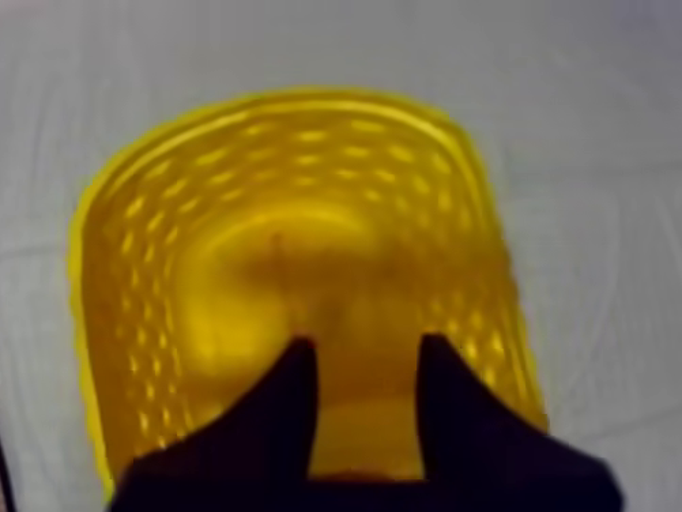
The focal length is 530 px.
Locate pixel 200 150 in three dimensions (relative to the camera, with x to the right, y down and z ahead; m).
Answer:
(-0.066, -0.049, 0.239)

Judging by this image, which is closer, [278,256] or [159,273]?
[159,273]

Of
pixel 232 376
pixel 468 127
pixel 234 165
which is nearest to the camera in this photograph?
pixel 234 165

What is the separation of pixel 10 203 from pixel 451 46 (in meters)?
0.331

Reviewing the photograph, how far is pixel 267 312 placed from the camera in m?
0.306

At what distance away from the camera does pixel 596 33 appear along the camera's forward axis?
0.367 metres

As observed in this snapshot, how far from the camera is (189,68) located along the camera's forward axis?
0.341 m

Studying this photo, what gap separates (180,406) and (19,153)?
217 mm

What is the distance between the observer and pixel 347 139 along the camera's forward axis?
259 millimetres

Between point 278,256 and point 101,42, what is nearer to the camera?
point 278,256

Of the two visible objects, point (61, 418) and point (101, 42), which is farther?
point (101, 42)

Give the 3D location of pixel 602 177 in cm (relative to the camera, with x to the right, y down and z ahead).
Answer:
(18.3, -5.6, 33.8)

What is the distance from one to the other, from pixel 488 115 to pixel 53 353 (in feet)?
1.071

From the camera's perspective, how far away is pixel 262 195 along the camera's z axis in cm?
30.2

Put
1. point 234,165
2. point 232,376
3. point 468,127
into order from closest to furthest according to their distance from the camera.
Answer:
point 234,165, point 232,376, point 468,127

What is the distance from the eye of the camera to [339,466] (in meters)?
0.288

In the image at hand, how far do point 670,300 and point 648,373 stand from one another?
0.184ft

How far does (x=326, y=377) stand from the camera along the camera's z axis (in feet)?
0.980

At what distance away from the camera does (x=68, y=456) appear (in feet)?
0.924

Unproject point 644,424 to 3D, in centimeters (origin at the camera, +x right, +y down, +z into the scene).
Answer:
(20.1, 11.4, 29.9)

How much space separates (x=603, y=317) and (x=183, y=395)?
265mm

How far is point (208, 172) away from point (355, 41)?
6.28 inches

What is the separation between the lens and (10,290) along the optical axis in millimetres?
303
